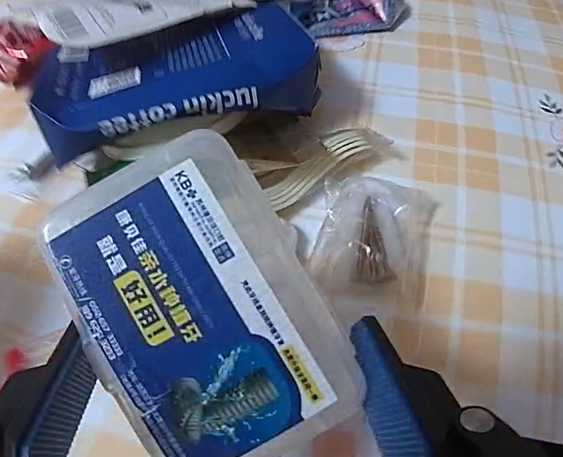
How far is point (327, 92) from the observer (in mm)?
290

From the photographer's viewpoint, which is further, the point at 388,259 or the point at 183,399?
the point at 388,259

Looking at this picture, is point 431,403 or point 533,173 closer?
point 431,403

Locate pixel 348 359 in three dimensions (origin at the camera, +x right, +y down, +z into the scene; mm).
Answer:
(15, 29, 105)

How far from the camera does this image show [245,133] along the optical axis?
0.237 meters

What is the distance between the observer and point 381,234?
224 millimetres

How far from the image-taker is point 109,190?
0.105m

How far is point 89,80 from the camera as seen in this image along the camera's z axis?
0.238 metres

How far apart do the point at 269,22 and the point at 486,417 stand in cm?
23.4

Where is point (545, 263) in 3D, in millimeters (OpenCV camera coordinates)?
(130, 18, 208)

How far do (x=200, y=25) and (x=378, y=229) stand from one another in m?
0.162

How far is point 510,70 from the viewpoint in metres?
0.297

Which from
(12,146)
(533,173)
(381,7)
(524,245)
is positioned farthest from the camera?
(381,7)

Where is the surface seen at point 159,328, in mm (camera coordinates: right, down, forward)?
(-26, 22, 101)

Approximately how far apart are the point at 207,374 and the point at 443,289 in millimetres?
137

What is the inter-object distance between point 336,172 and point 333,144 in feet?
0.046

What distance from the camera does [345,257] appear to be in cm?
21.9

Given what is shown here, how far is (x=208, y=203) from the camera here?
4.20 inches

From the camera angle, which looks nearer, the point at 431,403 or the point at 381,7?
the point at 431,403

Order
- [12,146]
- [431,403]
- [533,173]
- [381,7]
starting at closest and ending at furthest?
[431,403], [533,173], [12,146], [381,7]

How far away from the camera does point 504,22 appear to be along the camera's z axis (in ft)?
1.105

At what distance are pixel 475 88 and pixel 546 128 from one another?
0.176 ft

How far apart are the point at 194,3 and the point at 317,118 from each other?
9.9 centimetres
